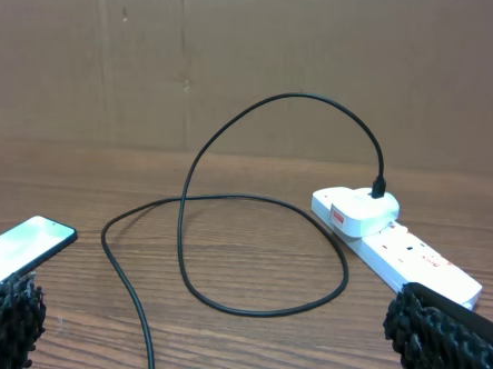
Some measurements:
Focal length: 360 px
Input: What's the remaining forward stroke to the white plug seen at (358, 217)?
A: 162 millimeters B: 245 millimeters
Output: B
Input: distance gripper fingertips→the phone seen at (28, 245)?
A: 747 millimeters B: 371 millimeters C: 1506 millimeters D: 184 millimeters
Output: B
Input: With respect to the gripper, is the white plug seen at (358, 217) located on the left or on the right?
A: left B: right
Output: B
